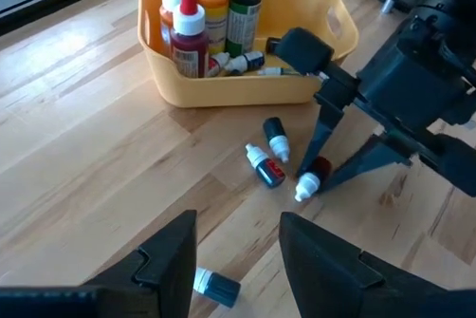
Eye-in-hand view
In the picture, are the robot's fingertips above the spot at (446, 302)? Yes
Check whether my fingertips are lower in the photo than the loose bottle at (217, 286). No
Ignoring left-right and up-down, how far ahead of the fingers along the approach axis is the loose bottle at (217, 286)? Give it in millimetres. Approx. 91 mm
